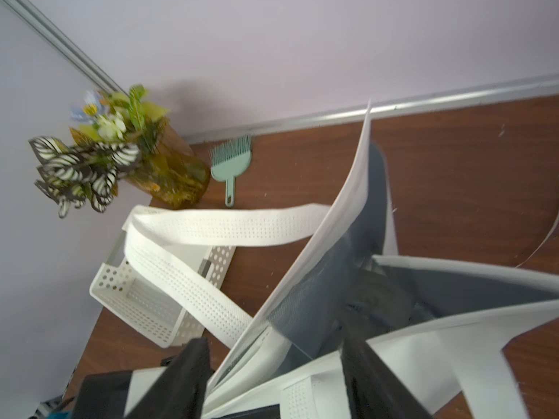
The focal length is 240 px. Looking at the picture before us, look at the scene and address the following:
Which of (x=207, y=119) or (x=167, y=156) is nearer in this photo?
(x=167, y=156)

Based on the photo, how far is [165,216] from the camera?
0.158m

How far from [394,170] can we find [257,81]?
0.330 m

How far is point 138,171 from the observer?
481 mm

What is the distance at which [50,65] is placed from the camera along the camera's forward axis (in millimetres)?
518

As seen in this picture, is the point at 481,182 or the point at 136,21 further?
the point at 136,21

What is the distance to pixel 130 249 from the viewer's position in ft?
0.517

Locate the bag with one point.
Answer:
(432, 340)

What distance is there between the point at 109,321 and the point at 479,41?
895 mm

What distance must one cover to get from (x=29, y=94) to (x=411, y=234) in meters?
0.794

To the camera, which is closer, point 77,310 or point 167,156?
point 167,156

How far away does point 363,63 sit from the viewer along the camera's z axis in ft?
1.511

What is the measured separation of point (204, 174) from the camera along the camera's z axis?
0.633 m

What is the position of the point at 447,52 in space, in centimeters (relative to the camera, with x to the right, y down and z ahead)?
(26.8, -23.6, 41.4)

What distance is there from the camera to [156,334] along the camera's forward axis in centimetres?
42.0

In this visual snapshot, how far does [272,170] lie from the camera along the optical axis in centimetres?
57.7

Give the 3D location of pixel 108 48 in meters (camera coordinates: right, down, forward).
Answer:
(-0.386, -0.337, 0.528)

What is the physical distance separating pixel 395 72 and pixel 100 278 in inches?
29.21
